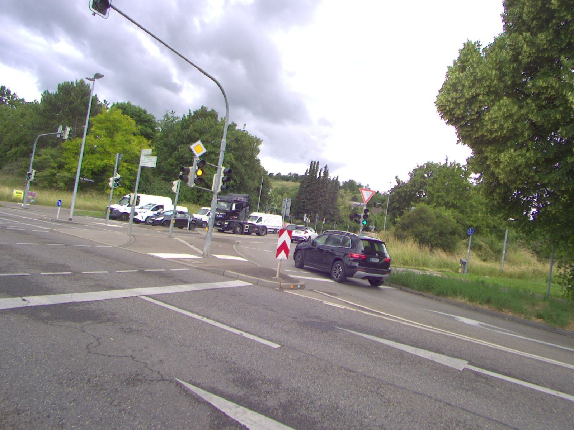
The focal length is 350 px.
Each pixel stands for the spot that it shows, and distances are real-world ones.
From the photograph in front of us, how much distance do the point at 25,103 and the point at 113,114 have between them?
22325 millimetres

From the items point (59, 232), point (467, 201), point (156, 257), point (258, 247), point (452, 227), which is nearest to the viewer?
point (156, 257)

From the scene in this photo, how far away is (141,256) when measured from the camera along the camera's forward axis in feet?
35.1

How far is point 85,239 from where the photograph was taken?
13.2m

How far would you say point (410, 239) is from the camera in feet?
81.9

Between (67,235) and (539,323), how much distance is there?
15674mm

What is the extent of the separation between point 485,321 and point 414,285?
4.19 meters

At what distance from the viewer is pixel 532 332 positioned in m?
7.90

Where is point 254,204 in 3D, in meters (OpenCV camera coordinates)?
(-5.70, -1.81, 63.84)

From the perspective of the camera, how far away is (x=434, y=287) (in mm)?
12050

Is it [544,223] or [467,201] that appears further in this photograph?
[467,201]

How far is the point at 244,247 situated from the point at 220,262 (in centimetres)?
790

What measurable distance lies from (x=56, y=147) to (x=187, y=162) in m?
18.2

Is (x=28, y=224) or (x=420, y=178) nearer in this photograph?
(x=28, y=224)

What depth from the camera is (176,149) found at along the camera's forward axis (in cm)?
6248

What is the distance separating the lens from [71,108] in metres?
49.6

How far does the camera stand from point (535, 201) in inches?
463

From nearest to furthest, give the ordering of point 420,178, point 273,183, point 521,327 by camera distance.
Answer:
point 521,327 < point 420,178 < point 273,183

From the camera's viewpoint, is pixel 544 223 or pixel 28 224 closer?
pixel 544 223

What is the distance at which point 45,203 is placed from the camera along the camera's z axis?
1384 inches

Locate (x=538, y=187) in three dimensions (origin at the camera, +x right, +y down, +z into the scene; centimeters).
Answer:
(764, -80, 1036)

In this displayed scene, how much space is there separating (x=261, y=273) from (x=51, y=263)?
4700mm

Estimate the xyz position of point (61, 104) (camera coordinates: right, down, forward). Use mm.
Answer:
(-30101, -14232, 49622)
